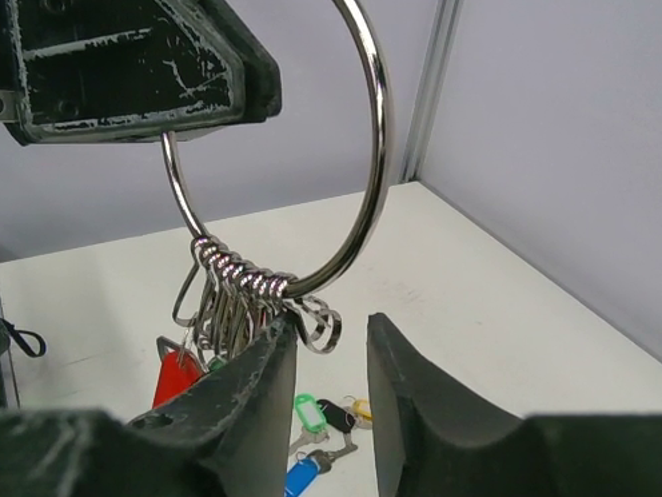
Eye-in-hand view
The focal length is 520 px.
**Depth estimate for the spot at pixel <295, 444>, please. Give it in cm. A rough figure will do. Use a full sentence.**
In this image, the depth of the spot at pixel <295, 444> is roughly 50 cm.

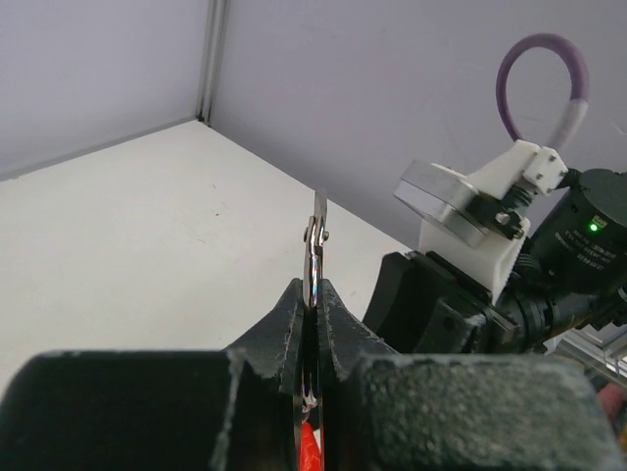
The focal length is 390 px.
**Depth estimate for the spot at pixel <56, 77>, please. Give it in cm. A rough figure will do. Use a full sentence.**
In this image, the depth of the spot at pixel <56, 77> is roughly 60 cm.

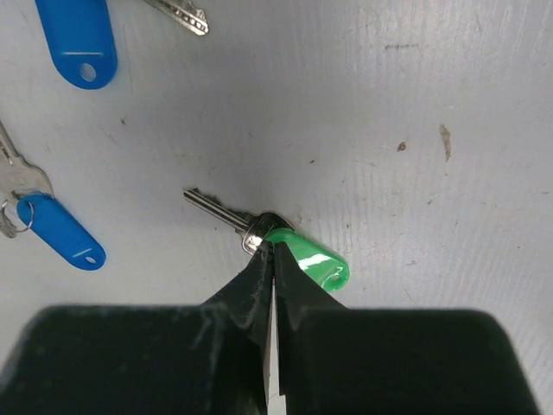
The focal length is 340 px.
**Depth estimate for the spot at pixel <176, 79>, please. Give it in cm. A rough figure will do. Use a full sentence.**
In this image, the depth of the spot at pixel <176, 79> is roughly 12 cm.

